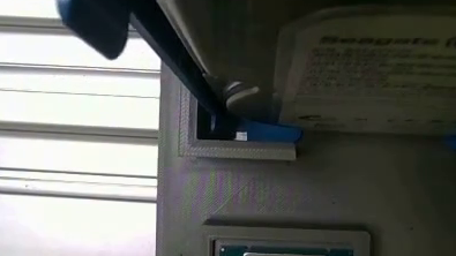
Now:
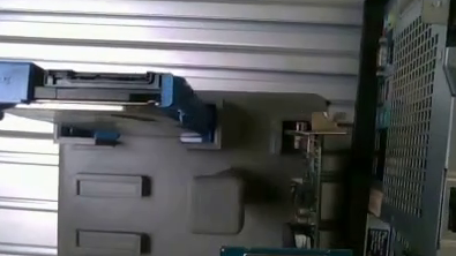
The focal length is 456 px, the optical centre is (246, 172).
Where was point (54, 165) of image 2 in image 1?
[144, 201]
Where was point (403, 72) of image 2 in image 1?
out of view
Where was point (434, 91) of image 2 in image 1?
out of view
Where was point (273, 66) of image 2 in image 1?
out of view
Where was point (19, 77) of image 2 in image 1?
out of view
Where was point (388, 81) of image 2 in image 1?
out of view
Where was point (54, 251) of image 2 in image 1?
out of view
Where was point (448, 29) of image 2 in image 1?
out of view
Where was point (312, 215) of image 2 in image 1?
out of view
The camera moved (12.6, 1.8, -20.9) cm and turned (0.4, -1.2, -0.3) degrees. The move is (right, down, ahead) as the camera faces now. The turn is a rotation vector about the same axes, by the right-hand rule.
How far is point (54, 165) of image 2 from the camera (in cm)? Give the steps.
Same point in image 1: (144, 201)
Lens distortion: small
Corrected for the turn = (144, 201) rotated by (-0.4, 1.2, 0.3) degrees = (154, 204)
Shift in x = 154 - 54 = 100 px
Pixels from centre = 154 - 246 = -92 px
Depth = (focal length * move right - pixels from centre * move ahead) / shift = (456 * 12.6 - (-92) * (-20.9)) / 100 = (5745.6 - 1922.8) / 100 = 3822.8 / 100 = 38.2 cm
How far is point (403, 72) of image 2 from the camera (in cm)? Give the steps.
Same point in image 1: out of view, so can't triangulate
Depth by eye: about 27.4 cm
